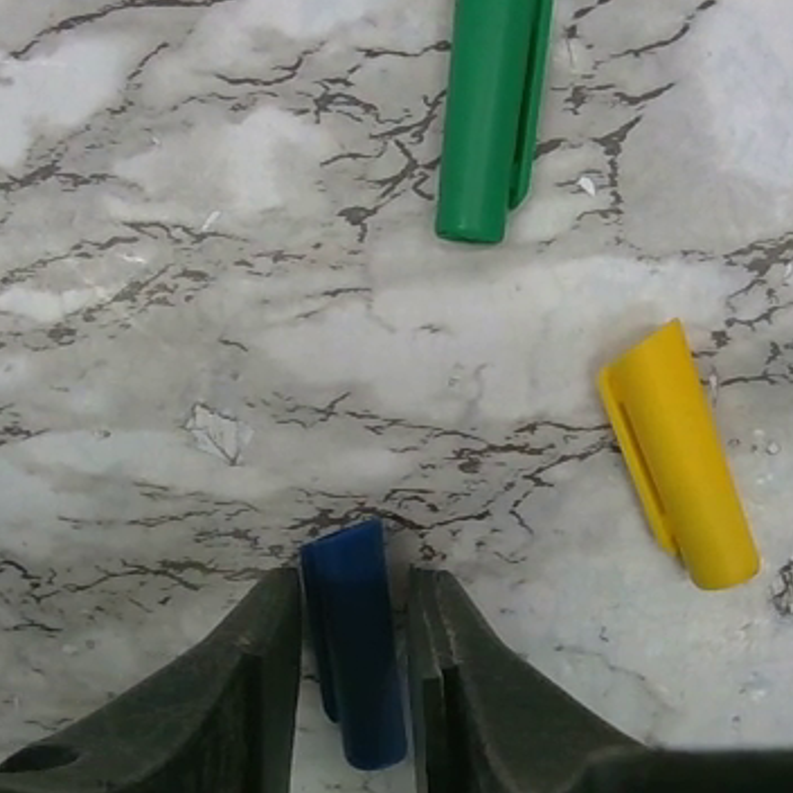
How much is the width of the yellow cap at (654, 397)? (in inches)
Approx. 0.6 inches.
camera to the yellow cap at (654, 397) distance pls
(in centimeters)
Approx. 13.3 centimeters.
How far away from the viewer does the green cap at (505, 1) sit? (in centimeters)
Approx. 12.6 centimeters.
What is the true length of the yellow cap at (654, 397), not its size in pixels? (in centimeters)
Approx. 4.0 centimeters.
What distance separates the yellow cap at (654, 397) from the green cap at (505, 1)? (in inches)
Approx. 2.4 inches.
